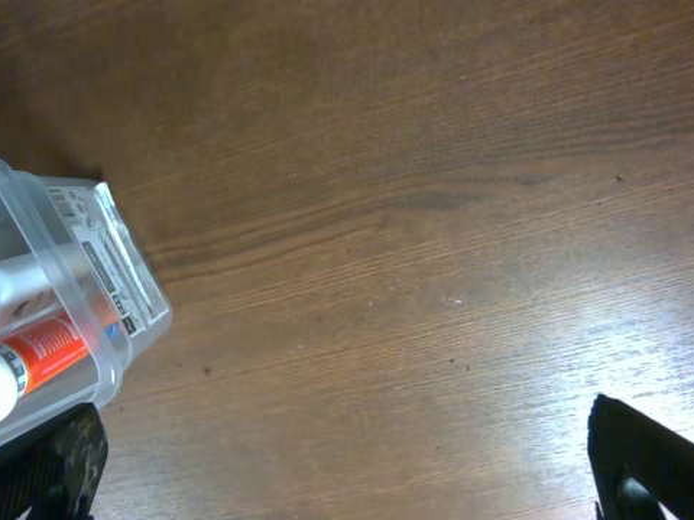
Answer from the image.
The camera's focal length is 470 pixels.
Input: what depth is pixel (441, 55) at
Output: 27.9 centimetres
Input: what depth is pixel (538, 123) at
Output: 28.3 centimetres
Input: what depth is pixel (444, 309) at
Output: 30.6 centimetres
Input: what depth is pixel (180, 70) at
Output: 28.8 centimetres
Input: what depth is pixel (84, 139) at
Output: 29.8 centimetres
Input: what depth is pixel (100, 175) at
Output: 30.2 centimetres
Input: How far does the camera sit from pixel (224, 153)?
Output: 29.5 centimetres
